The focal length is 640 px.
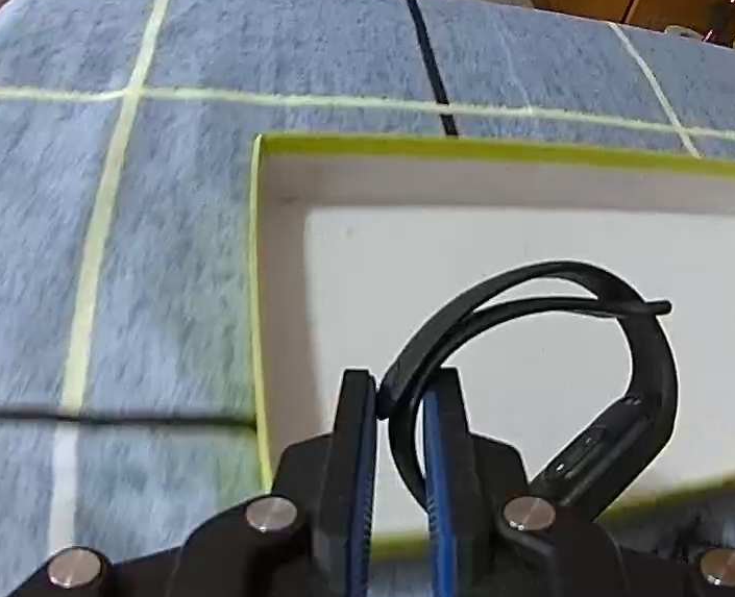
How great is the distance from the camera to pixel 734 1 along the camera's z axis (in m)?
0.959

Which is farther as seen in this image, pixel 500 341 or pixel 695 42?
pixel 695 42

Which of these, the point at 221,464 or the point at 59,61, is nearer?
the point at 221,464

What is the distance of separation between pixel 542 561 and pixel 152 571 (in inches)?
1.84

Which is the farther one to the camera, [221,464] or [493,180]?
[493,180]

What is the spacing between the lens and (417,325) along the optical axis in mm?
233

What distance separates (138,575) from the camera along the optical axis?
7.0 cm

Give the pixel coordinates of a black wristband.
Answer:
(626, 362)

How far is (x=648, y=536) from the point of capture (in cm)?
19.5

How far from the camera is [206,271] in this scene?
0.761 feet

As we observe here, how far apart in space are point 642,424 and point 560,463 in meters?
0.019

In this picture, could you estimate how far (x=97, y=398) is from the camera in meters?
0.194

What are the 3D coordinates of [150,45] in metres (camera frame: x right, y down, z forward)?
(-0.118, -0.132, 0.310)

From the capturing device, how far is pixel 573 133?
32.3cm

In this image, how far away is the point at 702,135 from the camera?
0.350 m

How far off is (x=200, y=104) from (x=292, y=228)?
0.090 metres

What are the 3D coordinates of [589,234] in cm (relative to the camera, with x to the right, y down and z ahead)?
(10.0, -2.7, 27.5)
